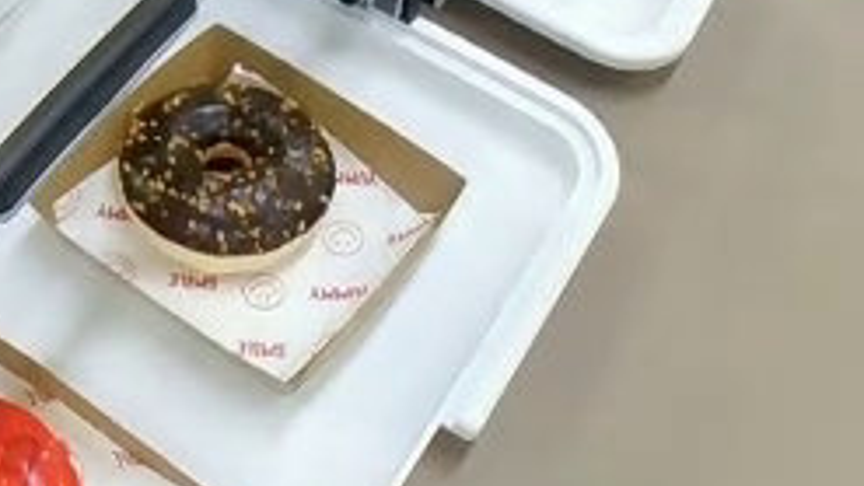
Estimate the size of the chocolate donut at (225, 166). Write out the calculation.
Real size ≈ 9.2 cm
Edge pixels: (122, 193), (333, 158)
Size in pixels = √((333 - 122)² + (193 - 158)²) = 214 px
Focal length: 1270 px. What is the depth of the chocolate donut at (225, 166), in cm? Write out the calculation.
Depth = focal length · real size / size in pixels = 1270 · 9.2 / 214 = 54.6 cm
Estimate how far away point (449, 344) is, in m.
0.541
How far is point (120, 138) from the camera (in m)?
0.539
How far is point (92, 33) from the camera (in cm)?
37.4
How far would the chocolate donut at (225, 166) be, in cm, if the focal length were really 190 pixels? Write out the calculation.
Depth = focal length · real size / size in pixels = 190 · 9.2 / 214 = 8.2 cm
